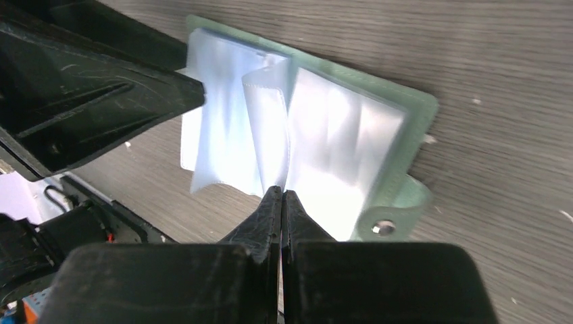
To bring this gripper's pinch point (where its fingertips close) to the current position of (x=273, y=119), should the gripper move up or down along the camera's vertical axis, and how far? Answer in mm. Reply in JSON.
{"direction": "up", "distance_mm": 42}

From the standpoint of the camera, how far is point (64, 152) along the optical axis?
13.4cm

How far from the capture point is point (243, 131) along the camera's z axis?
18.9 cm

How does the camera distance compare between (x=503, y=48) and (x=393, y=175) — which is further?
(x=393, y=175)

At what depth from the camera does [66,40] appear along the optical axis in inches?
4.47

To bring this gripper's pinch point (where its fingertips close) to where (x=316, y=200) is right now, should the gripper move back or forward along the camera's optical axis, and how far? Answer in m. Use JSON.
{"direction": "forward", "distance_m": 0.025}

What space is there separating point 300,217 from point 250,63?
4.11 inches

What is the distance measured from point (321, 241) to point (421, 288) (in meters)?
0.012

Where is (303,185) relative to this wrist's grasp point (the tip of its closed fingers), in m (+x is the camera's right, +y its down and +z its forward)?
(0.012, -0.003, 0.026)

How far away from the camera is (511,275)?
13.9 cm

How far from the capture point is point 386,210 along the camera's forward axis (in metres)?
0.157

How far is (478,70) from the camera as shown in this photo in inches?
4.56

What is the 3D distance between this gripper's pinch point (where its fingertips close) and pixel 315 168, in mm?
29

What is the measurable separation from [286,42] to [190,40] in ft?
0.224

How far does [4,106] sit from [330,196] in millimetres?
153

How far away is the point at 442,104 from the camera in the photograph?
12.8cm

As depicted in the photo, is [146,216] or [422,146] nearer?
[422,146]

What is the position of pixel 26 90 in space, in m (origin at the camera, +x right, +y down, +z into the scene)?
(-0.107, -0.030, 0.118)

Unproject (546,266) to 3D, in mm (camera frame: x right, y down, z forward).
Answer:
(115, 46, 129)

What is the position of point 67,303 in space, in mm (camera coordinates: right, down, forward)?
(-23, 15, 30)

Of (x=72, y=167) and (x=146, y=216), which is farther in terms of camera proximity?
(x=146, y=216)

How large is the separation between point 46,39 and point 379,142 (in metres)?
0.146

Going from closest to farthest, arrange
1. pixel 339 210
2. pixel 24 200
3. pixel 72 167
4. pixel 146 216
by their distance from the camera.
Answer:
pixel 72 167 < pixel 339 210 < pixel 146 216 < pixel 24 200

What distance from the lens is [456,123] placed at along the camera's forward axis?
127 mm

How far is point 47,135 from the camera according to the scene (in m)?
0.130

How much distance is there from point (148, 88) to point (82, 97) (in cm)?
2.7

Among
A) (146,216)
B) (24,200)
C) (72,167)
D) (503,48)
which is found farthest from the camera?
(24,200)
